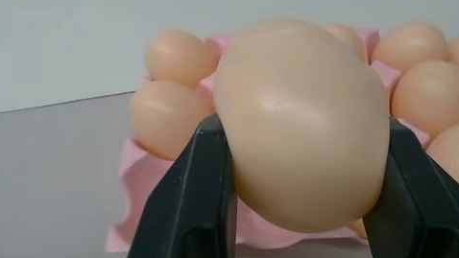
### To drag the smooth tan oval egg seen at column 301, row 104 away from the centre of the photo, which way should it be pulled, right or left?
right

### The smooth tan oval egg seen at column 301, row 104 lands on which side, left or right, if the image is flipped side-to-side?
left

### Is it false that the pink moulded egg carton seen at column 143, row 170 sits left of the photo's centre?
no

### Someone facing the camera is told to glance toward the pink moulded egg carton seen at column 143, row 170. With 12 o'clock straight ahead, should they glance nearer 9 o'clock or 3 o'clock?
3 o'clock

